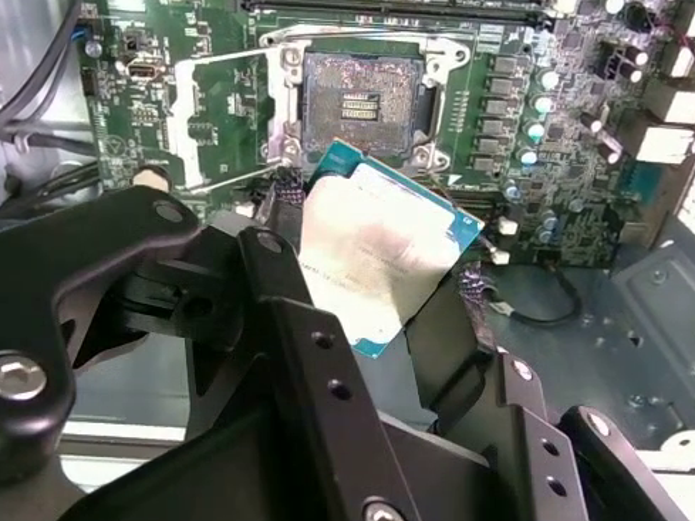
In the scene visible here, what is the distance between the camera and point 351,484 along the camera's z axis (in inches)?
2.49

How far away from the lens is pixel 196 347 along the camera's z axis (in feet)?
0.359

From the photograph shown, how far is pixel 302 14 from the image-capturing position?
271 mm

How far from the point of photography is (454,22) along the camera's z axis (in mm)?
275

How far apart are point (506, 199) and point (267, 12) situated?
0.161 meters

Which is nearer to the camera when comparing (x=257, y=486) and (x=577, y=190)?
(x=257, y=486)

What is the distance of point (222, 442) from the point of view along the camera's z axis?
2.73 inches

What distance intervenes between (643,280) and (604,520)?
21.4 cm

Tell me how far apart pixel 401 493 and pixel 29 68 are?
1.047 ft

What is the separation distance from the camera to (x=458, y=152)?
1.018ft

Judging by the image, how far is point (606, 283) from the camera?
0.305 m

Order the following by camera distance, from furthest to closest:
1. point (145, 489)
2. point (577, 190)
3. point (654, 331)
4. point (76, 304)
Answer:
1. point (577, 190)
2. point (654, 331)
3. point (76, 304)
4. point (145, 489)

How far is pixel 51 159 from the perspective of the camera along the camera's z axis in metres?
0.328

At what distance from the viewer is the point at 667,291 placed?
0.268 meters

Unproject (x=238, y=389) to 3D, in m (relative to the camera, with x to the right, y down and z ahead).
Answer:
(-0.018, 0.021, 0.091)

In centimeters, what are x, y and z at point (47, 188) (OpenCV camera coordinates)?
(-17.6, -4.3, 32.5)

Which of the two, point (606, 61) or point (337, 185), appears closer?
point (337, 185)

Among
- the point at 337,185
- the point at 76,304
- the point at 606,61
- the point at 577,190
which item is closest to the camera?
the point at 76,304

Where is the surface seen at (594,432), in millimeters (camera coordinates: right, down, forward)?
(47, 33, 107)

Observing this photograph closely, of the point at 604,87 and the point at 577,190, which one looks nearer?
the point at 604,87

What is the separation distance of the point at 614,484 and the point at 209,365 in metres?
0.076

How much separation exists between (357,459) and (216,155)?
0.266 m

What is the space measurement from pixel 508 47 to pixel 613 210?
0.363 ft
